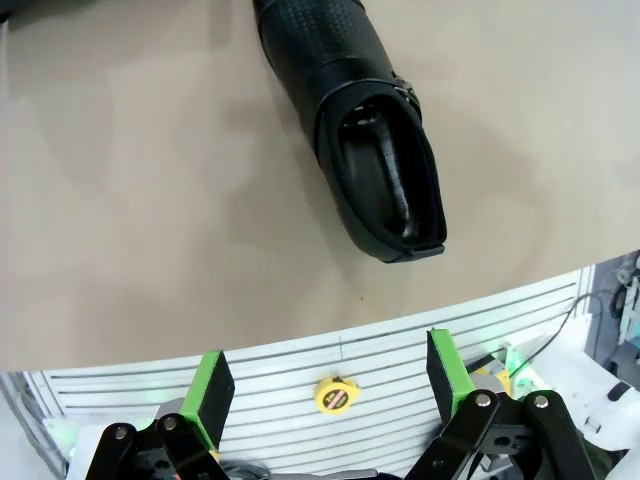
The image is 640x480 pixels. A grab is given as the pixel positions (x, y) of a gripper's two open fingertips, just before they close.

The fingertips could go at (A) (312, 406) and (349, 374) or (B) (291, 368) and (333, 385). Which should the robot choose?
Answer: A

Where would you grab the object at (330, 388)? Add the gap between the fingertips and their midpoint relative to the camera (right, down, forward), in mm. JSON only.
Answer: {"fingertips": [[308, 402], [363, 382]], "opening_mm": 89, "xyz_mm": [21, 222, 523]}

